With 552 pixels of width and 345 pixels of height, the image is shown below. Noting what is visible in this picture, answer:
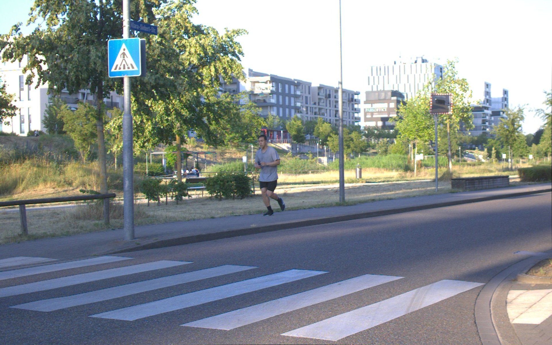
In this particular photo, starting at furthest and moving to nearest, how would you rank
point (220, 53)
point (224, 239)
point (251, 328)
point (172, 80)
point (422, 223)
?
1. point (220, 53)
2. point (422, 223)
3. point (172, 80)
4. point (224, 239)
5. point (251, 328)

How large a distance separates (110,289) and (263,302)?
75.3 inches

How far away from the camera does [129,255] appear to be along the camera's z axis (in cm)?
1426

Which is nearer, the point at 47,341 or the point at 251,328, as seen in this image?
the point at 47,341

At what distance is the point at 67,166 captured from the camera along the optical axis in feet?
147

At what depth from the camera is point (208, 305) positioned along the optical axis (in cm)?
992

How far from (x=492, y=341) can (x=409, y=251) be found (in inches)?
277

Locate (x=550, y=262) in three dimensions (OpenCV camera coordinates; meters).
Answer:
(3.70, 1.24, 13.18)

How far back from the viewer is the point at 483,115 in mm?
49534

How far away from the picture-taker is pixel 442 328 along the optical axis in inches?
342

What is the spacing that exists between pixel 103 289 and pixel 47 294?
2.13 ft

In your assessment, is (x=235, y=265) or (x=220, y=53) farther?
(x=220, y=53)

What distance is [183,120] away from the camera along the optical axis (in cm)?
3053

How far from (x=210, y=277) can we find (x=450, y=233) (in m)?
7.70

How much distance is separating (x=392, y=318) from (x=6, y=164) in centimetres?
3819

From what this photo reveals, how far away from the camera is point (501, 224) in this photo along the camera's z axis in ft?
67.5

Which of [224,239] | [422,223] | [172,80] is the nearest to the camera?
[224,239]

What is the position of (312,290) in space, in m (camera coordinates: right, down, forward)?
(0.42, 1.34, 10.93)

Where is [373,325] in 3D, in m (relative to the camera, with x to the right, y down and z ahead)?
(0.88, 1.38, 8.74)

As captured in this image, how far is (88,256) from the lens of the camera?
14.2 metres

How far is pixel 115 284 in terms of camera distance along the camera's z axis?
1147 cm

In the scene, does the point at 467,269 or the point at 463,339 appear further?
the point at 467,269

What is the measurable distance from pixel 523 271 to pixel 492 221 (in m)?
8.85
